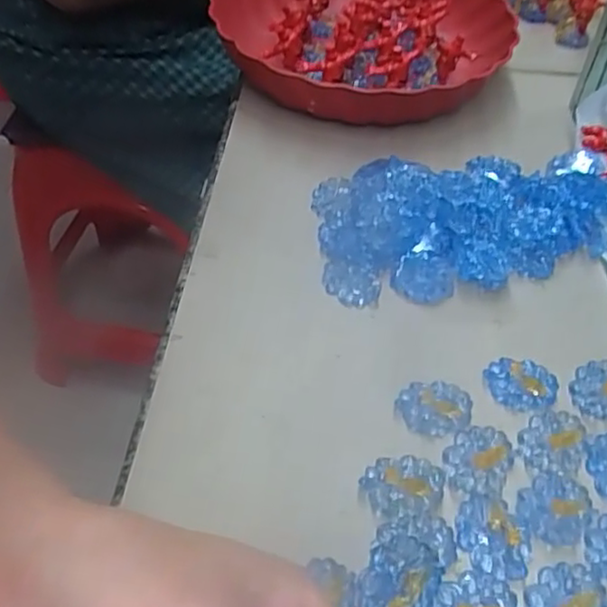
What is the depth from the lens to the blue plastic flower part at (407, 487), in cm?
31.0
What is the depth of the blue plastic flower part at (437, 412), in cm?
34.2
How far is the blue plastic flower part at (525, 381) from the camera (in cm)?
35.7
